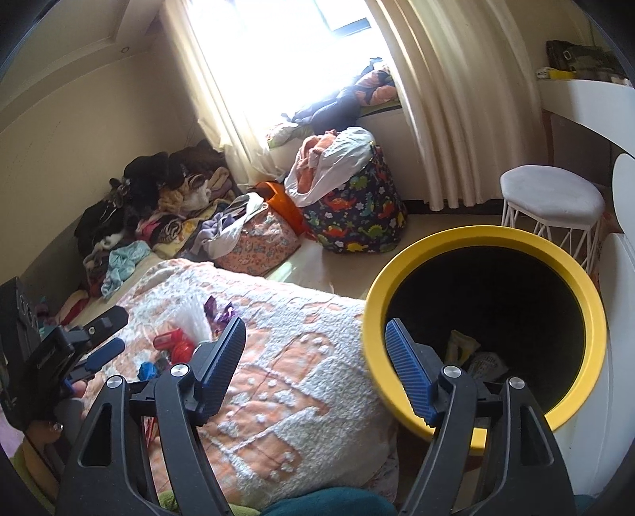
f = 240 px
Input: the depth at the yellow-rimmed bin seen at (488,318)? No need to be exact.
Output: about 31 cm
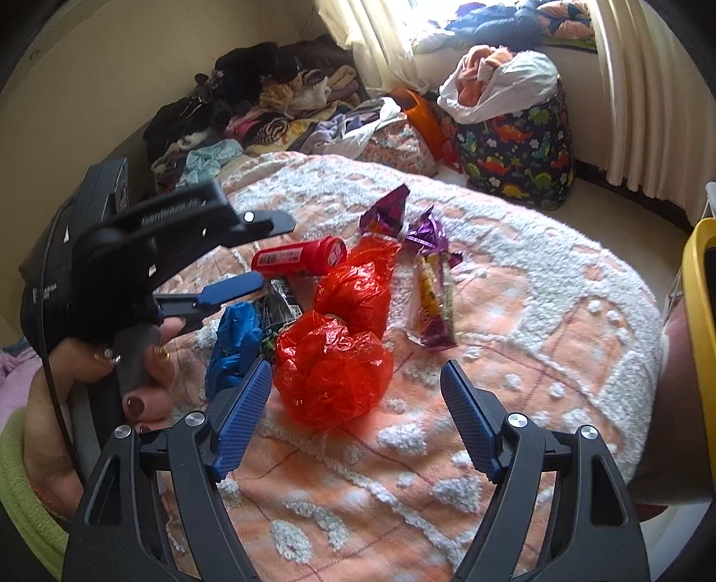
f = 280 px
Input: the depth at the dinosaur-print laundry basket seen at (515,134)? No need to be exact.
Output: about 70 cm
